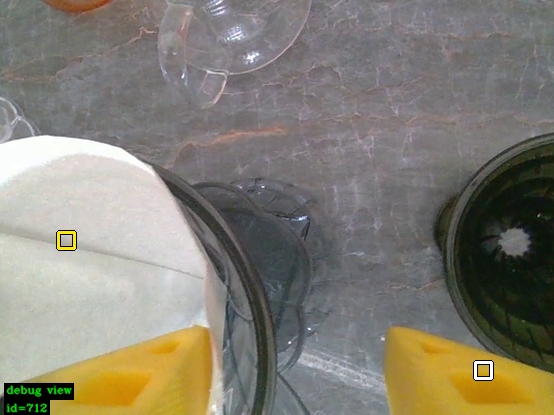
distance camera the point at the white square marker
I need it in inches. 2.7 in
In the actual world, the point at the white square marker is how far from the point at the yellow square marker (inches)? 5.0 in
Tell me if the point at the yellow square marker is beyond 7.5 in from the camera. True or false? False
